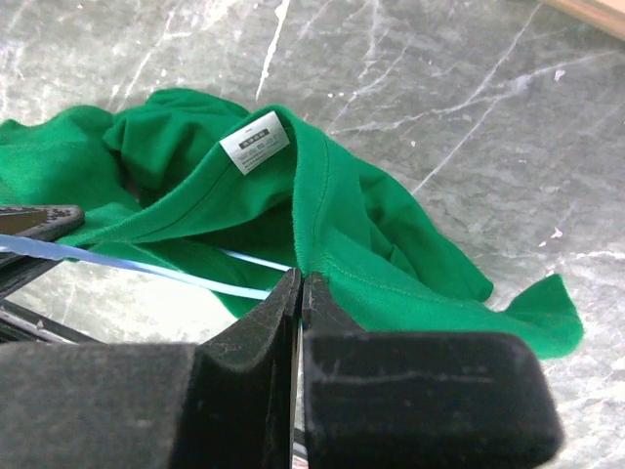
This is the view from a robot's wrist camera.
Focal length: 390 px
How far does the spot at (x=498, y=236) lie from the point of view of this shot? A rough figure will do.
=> 38 centimeters
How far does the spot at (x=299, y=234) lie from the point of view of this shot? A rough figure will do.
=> 16 centimeters
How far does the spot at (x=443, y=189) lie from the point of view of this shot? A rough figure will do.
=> 38 centimeters
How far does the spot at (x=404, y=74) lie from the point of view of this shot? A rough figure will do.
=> 36 centimeters
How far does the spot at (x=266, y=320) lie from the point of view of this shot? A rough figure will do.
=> 10 centimeters
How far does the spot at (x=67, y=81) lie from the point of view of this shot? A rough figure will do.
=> 41 centimeters
